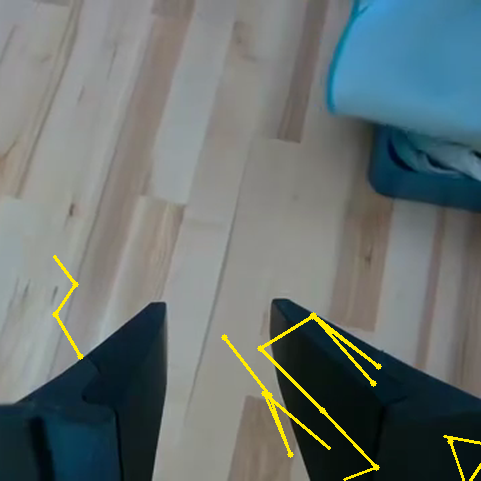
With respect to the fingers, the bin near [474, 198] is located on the right.
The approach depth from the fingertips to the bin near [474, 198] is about 235 mm.
